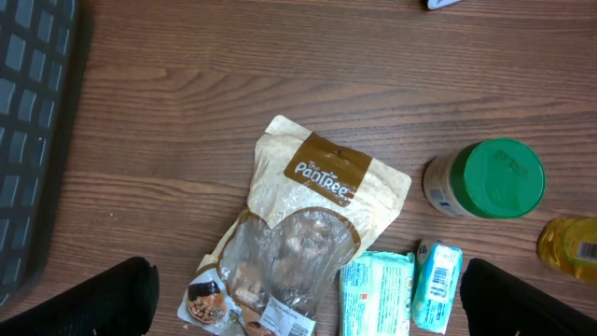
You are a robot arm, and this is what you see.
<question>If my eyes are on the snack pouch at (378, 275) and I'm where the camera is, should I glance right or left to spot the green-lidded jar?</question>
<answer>Right.</answer>
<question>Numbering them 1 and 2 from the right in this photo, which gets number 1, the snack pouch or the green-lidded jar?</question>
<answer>The green-lidded jar.</answer>
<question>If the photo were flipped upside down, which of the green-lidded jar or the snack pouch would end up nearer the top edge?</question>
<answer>The snack pouch.</answer>
